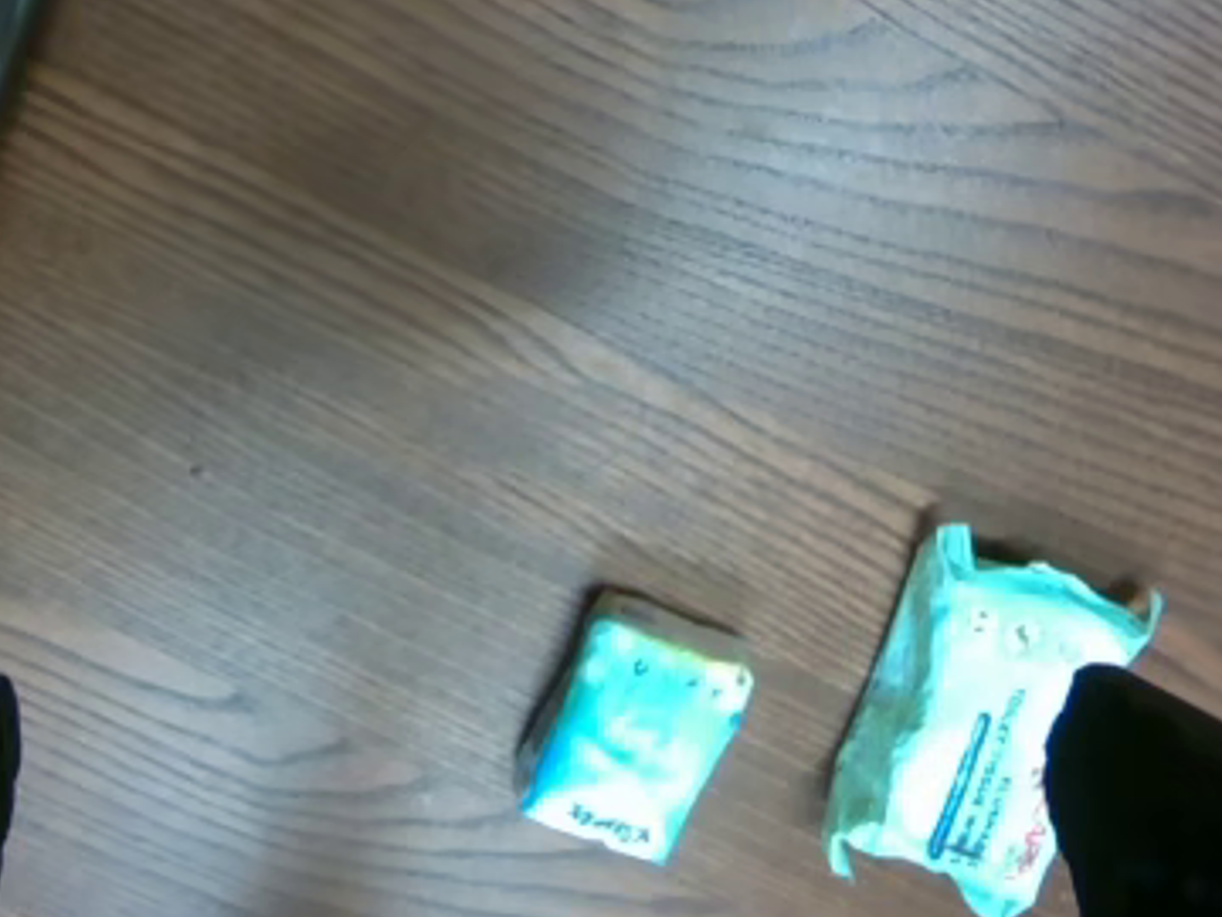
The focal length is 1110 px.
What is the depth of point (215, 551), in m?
0.357
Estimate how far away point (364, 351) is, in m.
0.342
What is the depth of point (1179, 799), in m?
0.078
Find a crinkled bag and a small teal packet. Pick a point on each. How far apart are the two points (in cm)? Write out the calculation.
Crinkled bag: at (996, 633), depth ≈ 33.6 cm
Small teal packet: at (639, 714), depth ≈ 33.8 cm
Gap across the image ≈ 11.2 cm
Depth gap = 33.8 - 33.6 = 0.2 cm
Distance = √(gap across the image² + depth gap²) = √(11.2² + 0.2²) = 11.2 cm
